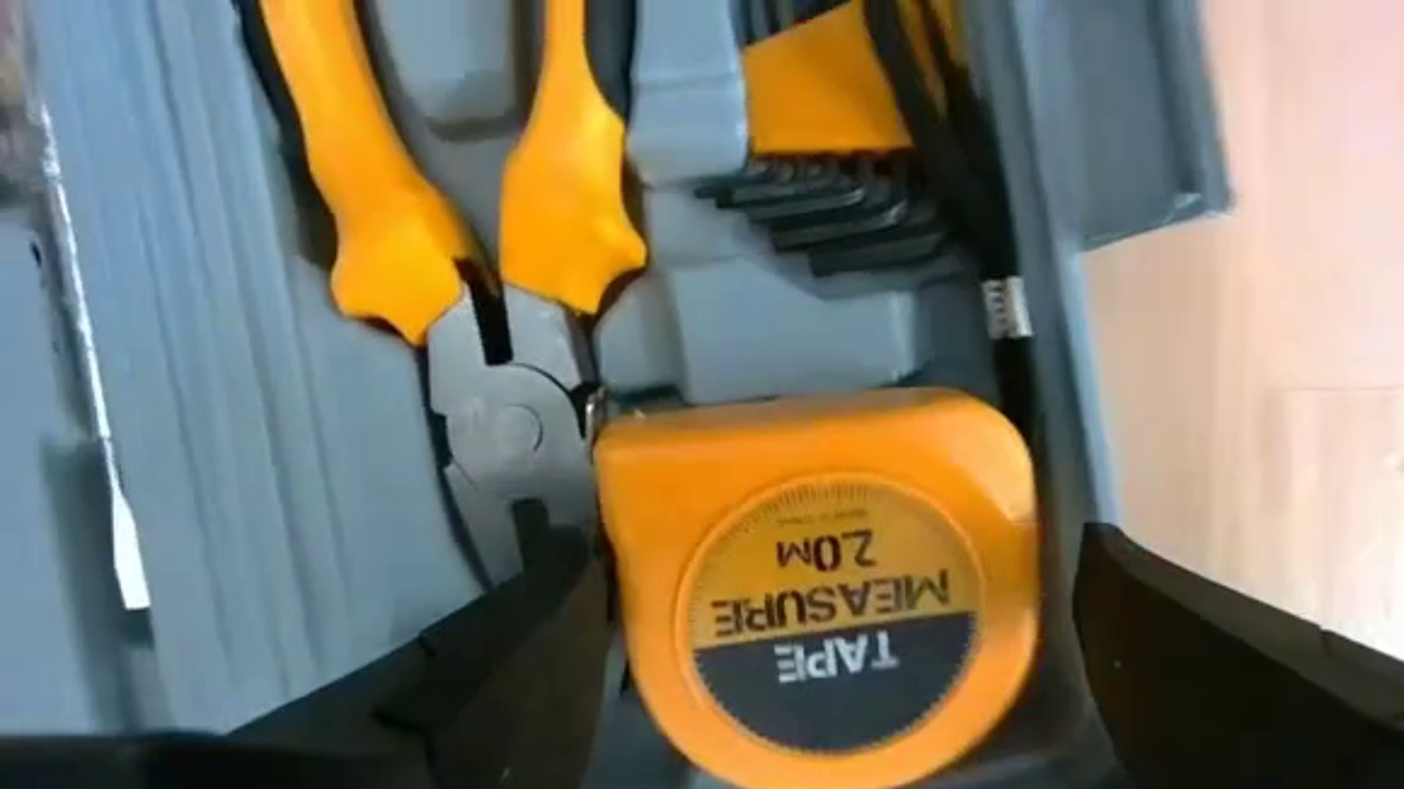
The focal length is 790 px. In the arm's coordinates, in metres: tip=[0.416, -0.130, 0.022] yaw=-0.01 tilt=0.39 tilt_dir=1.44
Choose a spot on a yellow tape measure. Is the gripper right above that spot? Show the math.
Yellow tape measure: at (824, 594)
Where the gripper would land: (854, 570)
Gap right in the image: about -0.005 m
Gap up in the image: about -0.002 m
Image right, in the arm's axes = (cos(yaw), sin(yaw)) = (cos(-0.01), sin(-0.01)) = (1.000, -0.010)
Image up, in the arm's axes = (-sin(yaw), cos(yaw)) = (0.010, 1.000)
Move = gap right * image right + gap up * image up = -0.005 * (1.000, -0.010) + (-0.002) * (0.010, 1.000) = (-0.005, -0.002) m
Target = tip + move = (0.416, -0.130) + (-0.005, -0.002) = (0.411, -0.132) m
Length of the move = sqrt((-0.005)^2 + (-0.002)^2) = 0.005 m
Lined up (within 0.02 m)? 0.005 < 0.02, so yes
